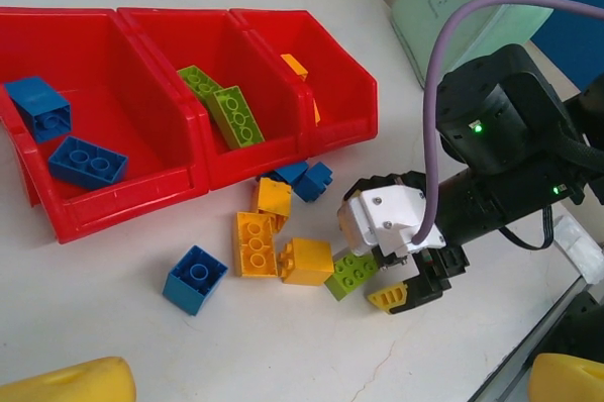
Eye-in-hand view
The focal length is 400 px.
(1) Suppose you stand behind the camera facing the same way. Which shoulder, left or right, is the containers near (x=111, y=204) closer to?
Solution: left
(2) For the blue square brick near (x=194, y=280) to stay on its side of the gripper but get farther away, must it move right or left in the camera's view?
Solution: left
